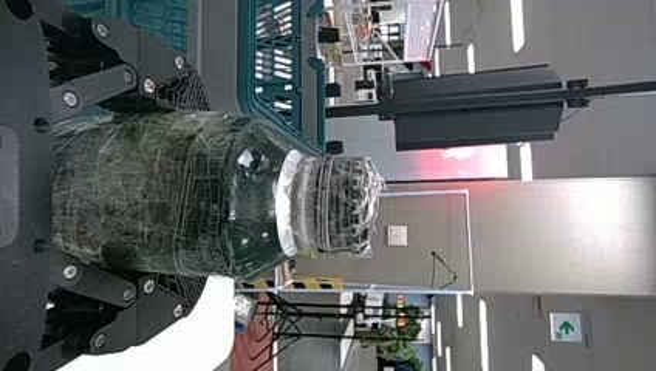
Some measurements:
Q1. Say the depth of the spot at pixel 608,45.
[A] 1.1 m
[B] 2.5 m
A1. B

Q2. Say the depth of the spot at pixel 594,319.
[A] 5.1 m
[B] 2.4 m
[C] 10.7 m
A2. B

Q3. Say the depth of the spot at pixel 322,74.
[A] 1.0 m
[B] 0.2 m
[C] 0.6 m
[D] 0.3 m
A3. C

